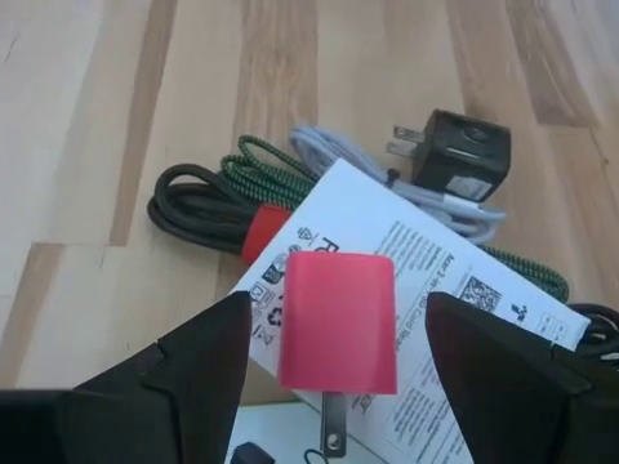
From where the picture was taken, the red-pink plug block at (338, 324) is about 113 mm away.
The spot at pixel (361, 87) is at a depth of 250 mm.
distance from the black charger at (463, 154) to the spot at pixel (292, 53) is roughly 126 mm
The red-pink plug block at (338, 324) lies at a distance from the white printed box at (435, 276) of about 58 mm.
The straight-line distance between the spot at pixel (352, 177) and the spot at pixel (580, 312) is 118 mm.
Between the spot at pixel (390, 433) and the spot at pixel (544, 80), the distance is 240 mm.
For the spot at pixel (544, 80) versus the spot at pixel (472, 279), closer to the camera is the spot at pixel (472, 279).
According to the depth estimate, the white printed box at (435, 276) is 156 mm from the camera.
